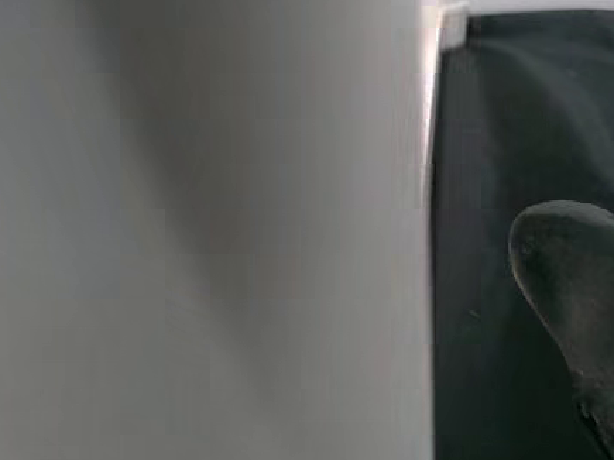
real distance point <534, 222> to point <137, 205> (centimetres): 8.8
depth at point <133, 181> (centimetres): 13.9
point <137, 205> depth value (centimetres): 13.7
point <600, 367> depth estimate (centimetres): 7.7
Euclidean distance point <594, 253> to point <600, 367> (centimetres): 1.6
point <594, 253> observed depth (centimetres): 8.2
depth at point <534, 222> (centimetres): 9.5
